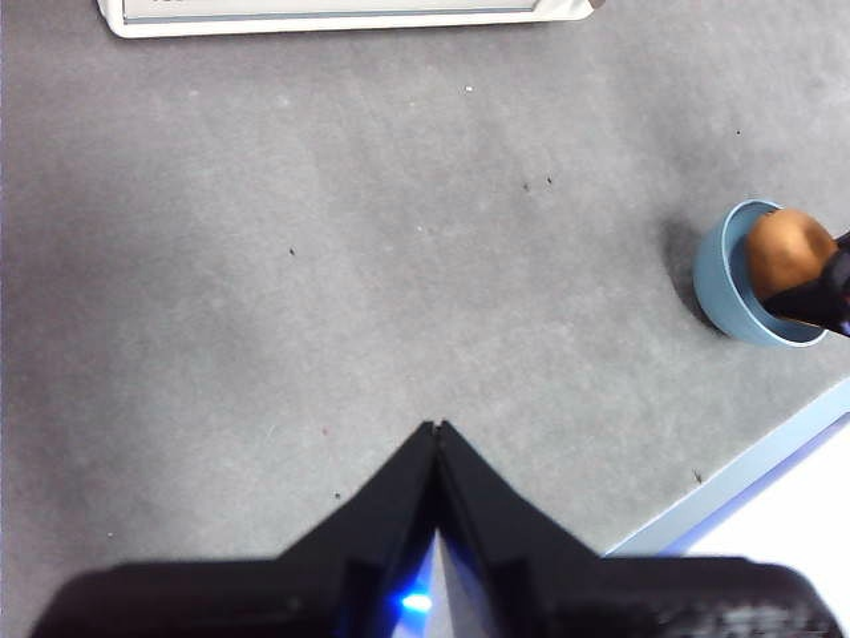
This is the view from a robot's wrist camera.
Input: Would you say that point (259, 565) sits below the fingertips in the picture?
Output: yes
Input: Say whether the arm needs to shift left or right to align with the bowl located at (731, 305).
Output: right
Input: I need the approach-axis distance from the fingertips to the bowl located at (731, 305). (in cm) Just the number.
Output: 31.7
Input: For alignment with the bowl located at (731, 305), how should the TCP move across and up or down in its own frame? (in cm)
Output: right 21.7, down 7.5
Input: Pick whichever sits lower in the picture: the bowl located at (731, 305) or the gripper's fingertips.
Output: the gripper's fingertips
